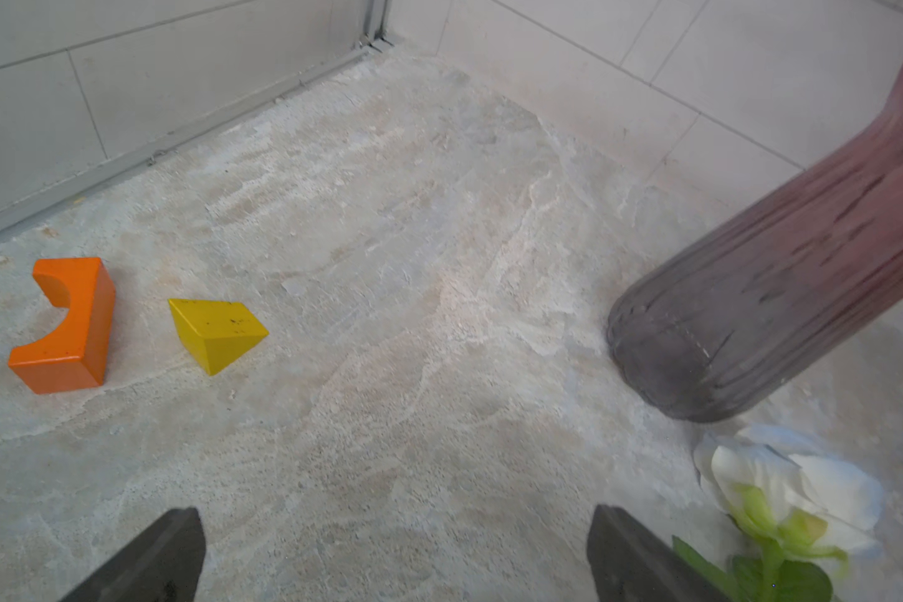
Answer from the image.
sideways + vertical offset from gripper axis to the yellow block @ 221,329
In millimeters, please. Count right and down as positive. [-94, 33]
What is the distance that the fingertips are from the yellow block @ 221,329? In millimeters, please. 160
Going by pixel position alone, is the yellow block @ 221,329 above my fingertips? yes
